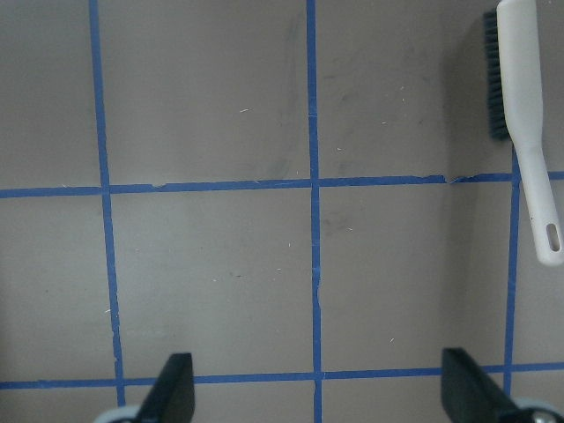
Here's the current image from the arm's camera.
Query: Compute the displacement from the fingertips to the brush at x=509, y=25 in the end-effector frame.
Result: 8.4 inches to the right, then 8.6 inches up, then 10.8 inches forward
